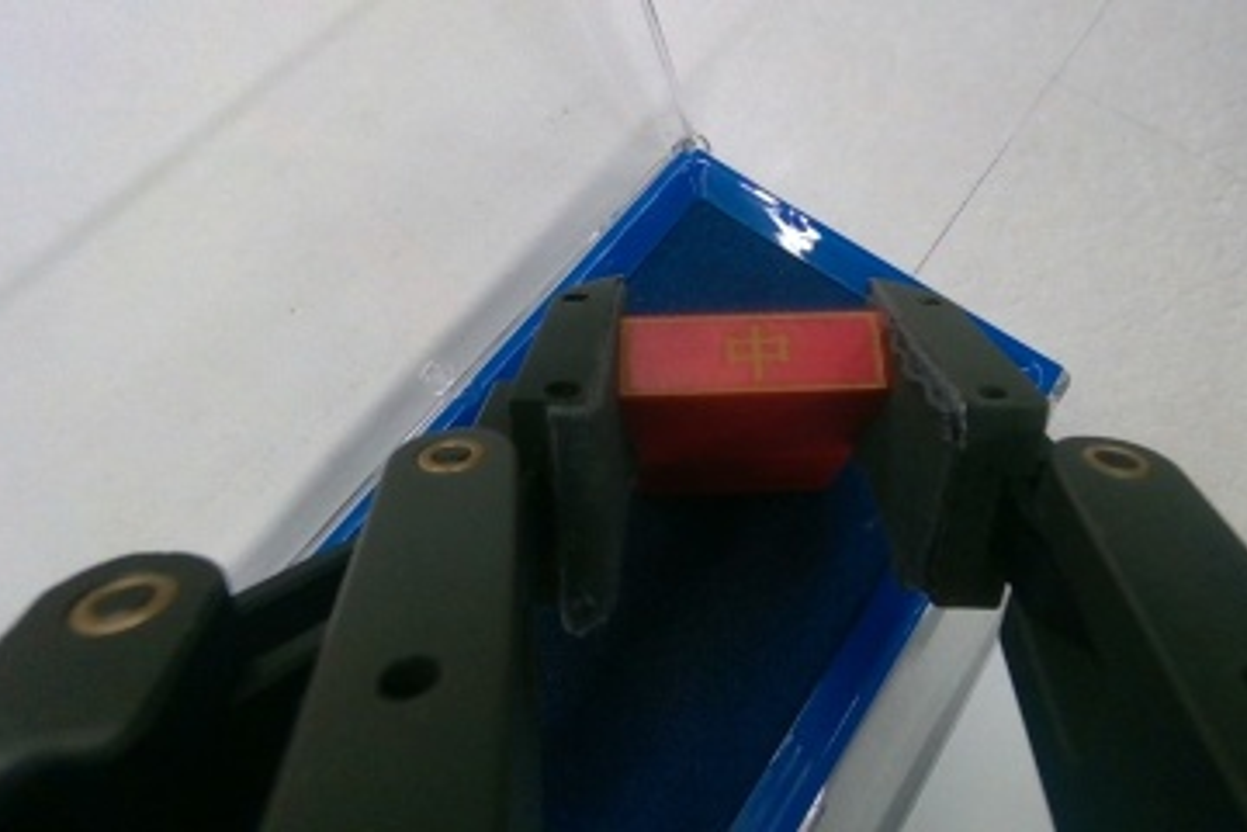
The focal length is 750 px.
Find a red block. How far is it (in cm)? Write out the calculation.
Location: (749, 390)
Edges: (625, 402), (881, 402)
Size in pixels = 881 − 625 = 256 px
Actual size ≈ 2.9 cm
Depth = focal length × actual size / size in pixels = 750 × 2.9 / 256 = 8.5 cm
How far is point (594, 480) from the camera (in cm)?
7.6
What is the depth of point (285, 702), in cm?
6.3
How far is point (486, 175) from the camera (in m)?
0.164
